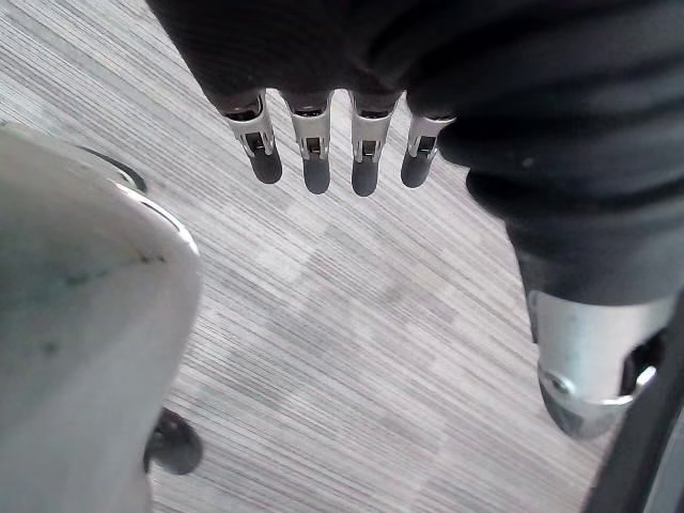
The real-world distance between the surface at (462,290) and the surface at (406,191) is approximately 220 millimeters.
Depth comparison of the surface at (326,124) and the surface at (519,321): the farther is the surface at (519,321).
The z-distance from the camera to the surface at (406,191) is 602 millimeters.
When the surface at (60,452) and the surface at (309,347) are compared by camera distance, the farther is the surface at (309,347).
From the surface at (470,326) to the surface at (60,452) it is 616 millimeters.
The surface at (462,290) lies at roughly 636 millimeters from the camera.
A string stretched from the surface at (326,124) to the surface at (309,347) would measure 477 millimeters.
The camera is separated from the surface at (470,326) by 643 millimeters.
